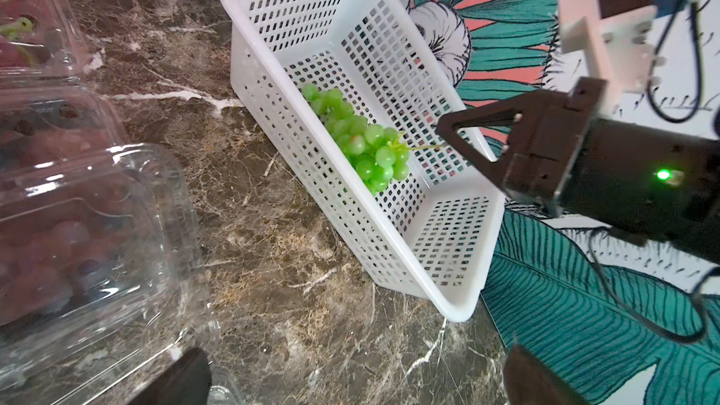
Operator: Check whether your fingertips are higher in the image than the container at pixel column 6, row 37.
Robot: no
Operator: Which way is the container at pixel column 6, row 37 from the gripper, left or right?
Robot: left
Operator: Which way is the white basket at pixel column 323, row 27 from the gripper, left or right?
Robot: left
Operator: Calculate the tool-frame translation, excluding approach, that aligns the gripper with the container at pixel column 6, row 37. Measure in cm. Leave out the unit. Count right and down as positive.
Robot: -24.8, -8.3
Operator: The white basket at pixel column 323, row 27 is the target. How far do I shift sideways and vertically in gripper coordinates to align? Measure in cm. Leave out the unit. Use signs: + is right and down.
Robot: -3.9, -8.7
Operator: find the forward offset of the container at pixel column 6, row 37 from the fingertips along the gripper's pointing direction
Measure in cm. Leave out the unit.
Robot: 17.6
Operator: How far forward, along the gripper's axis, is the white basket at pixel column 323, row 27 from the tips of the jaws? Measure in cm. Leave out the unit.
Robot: 38.7
